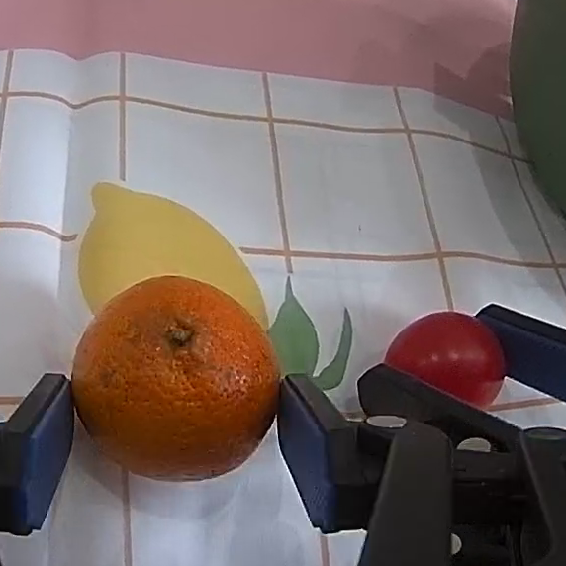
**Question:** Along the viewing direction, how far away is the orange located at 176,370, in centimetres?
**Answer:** 13.3 centimetres

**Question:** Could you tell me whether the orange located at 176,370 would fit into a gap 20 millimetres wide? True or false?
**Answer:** false

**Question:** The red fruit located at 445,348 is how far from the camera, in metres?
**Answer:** 0.173 metres

